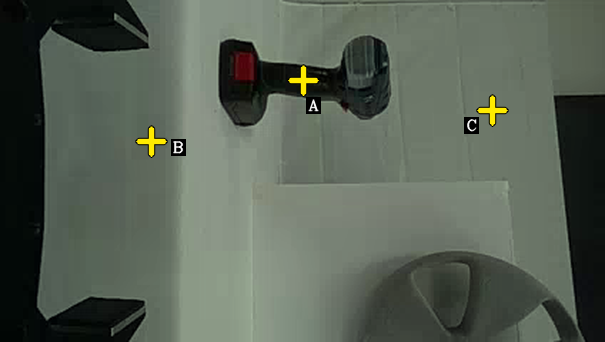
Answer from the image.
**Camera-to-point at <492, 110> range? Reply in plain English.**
That's 42.7 in.

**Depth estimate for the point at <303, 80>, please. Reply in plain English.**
Close to 11.8 in.

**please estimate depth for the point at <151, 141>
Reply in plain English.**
Approximately 7.8 in.

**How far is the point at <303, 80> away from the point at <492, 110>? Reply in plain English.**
Estimated: 41.2 in.

